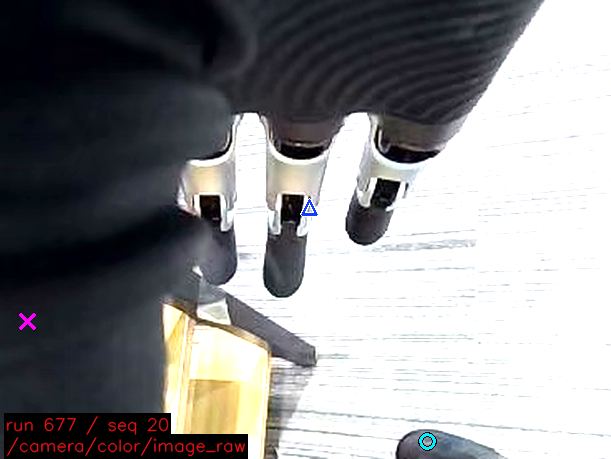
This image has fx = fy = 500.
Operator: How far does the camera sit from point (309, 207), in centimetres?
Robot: I'd say 16 centimeters.
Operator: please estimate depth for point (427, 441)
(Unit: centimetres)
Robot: 49 centimeters or so.
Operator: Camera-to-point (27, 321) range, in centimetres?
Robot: Its depth is about 4 centimeters.
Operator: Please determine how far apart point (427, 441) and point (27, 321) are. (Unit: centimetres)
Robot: It comes to 51 centimeters.
